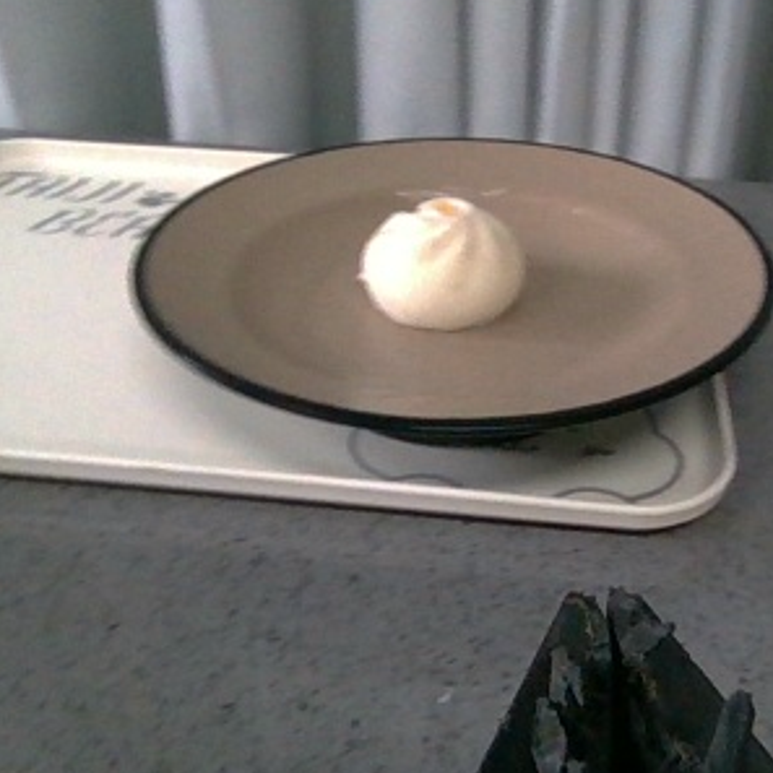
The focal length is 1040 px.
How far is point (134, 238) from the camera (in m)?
0.50
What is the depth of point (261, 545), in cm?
31.3
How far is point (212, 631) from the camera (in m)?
0.28
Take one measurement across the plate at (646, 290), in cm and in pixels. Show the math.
Actual size: about 21.2 cm
Edges: (134, 291), (771, 291)
Size in pixels = 771 - 134 = 637 px
